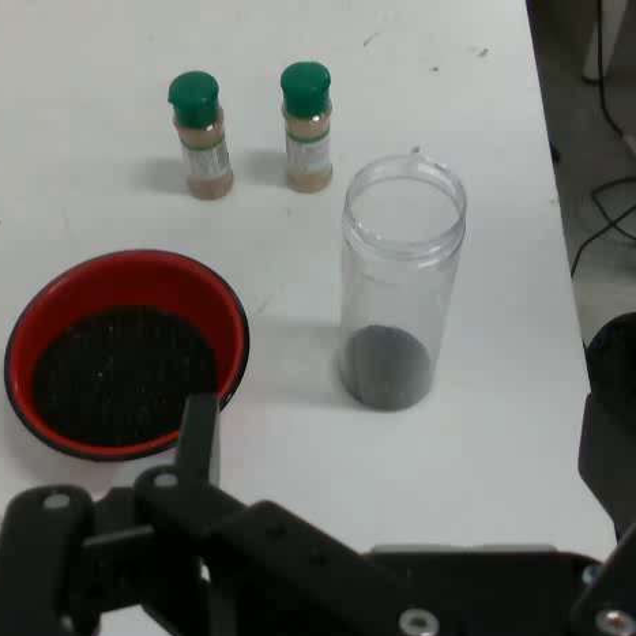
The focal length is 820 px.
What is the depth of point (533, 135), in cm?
67.5
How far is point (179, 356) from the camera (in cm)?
55.4
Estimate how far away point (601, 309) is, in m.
1.204
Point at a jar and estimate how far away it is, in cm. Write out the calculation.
Pixel: (194, 89)
Endpoints: (179, 138), (224, 131)
Span in the image = sqrt((224 - 179)^2 + (138 - 131)^2) = 46 px
Physical span: about 3.3 cm
Distance = focal length * physical span / span in the image = 820 * 3.3 / 46 = 58.8 cm
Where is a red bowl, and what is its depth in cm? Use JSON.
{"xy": [170, 282], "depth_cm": 56.6}
